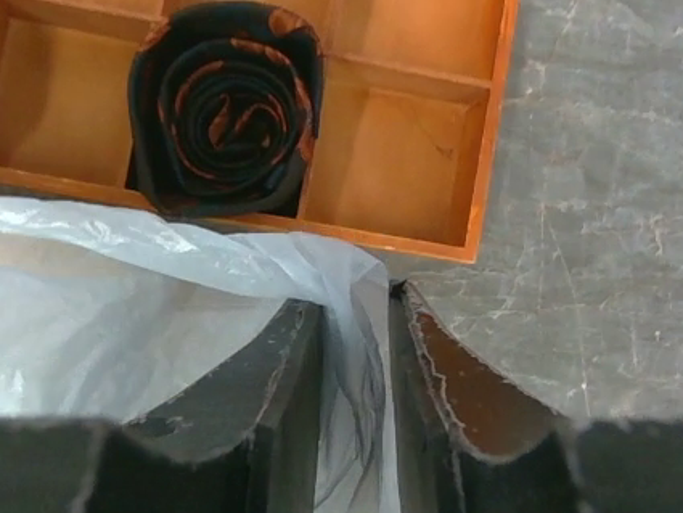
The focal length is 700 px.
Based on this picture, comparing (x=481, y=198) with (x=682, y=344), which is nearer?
(x=481, y=198)

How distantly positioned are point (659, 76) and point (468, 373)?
370 mm

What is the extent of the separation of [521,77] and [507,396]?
337mm

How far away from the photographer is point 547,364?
0.394 meters

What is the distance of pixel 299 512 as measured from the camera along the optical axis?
0.321ft

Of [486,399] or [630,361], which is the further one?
[630,361]

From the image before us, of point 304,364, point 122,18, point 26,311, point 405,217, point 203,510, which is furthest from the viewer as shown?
point 405,217

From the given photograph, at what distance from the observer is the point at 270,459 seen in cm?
6.9

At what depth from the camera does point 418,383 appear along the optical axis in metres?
0.093

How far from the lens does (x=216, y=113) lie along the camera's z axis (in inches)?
13.44

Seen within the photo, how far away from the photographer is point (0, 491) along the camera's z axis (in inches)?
1.29

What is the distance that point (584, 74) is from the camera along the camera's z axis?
39.4 centimetres

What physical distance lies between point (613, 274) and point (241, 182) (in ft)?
0.720

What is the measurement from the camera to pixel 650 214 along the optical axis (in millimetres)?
399

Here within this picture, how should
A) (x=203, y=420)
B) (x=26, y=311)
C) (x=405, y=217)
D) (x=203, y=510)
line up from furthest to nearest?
(x=405, y=217)
(x=26, y=311)
(x=203, y=420)
(x=203, y=510)

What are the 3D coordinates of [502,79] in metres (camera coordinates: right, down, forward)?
(0.080, -0.088, 0.340)

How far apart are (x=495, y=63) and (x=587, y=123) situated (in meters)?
0.087

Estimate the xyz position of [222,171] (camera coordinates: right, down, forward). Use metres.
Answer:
(-0.057, -0.042, 0.337)

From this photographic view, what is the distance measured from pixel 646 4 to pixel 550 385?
230mm

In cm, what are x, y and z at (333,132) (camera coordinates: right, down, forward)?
(-0.4, -6.8, 37.9)

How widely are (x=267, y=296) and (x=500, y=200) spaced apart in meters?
0.272

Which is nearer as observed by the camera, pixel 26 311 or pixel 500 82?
pixel 26 311

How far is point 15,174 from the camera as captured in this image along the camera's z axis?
0.327 metres
